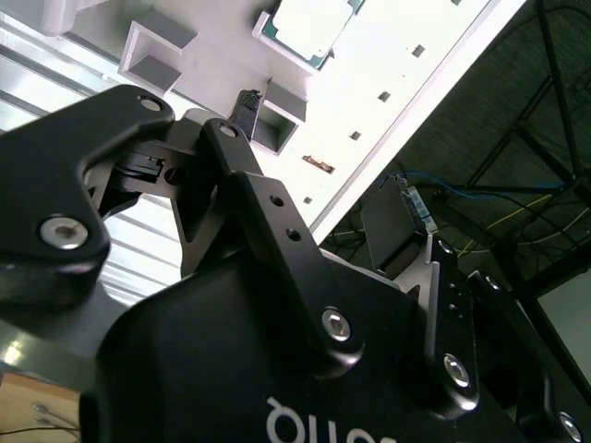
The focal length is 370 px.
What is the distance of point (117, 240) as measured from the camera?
402 mm

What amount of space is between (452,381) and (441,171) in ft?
4.211

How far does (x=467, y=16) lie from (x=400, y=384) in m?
0.269

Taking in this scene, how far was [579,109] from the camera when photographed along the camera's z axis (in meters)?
1.100

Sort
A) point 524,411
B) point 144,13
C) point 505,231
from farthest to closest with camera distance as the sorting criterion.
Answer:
point 505,231
point 144,13
point 524,411

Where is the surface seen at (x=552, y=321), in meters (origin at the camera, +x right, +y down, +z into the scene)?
(0.793, 0.310, 1.107)

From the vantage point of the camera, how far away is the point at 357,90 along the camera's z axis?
11.39 inches

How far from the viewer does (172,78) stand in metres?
0.268

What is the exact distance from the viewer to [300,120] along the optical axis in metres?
0.259

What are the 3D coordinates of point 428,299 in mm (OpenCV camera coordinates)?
(34, 20, 94)

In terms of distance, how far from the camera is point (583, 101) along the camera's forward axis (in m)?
1.086

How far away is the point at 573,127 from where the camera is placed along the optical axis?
3.723 ft

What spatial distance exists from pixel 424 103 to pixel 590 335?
3.618 feet

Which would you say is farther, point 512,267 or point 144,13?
point 512,267

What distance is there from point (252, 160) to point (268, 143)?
0.587 ft

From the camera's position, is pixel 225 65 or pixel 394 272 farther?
pixel 225 65

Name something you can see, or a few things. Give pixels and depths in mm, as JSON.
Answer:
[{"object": "cpu", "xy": [309, 23], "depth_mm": 242}]

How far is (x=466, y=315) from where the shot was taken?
0.095 metres
